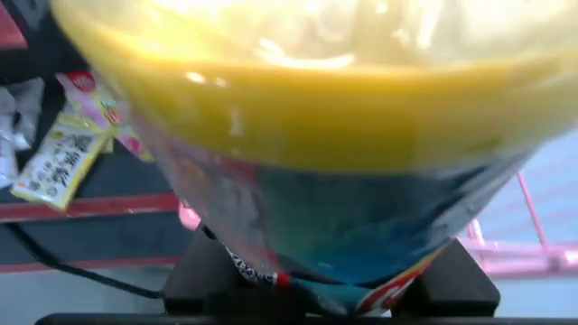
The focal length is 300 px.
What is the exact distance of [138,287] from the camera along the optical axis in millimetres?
950

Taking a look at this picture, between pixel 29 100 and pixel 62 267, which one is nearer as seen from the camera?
pixel 29 100

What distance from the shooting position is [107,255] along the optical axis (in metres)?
0.899

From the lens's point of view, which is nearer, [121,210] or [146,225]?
[121,210]

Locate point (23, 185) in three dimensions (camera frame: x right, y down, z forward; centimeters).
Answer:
(-50.1, 4.6, 55.9)

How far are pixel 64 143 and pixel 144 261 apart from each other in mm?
463

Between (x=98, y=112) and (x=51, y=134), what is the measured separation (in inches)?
8.60

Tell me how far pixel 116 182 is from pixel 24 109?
0.277 meters

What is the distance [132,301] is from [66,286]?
236mm

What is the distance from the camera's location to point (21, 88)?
2.111 ft

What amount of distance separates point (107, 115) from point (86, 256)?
2.102 feet

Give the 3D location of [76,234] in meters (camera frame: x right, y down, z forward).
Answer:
(-0.667, 0.231, 0.929)

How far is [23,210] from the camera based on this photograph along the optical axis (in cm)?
58.3

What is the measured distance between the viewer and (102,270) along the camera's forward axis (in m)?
0.969

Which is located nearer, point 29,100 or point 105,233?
point 29,100

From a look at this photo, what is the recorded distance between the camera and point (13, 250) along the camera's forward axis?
91.9 centimetres

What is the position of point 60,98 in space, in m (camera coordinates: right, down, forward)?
(-0.519, -0.142, 0.671)

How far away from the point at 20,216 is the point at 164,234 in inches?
14.55

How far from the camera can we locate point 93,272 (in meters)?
0.964

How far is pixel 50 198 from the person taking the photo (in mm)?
547

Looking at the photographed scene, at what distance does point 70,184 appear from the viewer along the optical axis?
0.556 metres
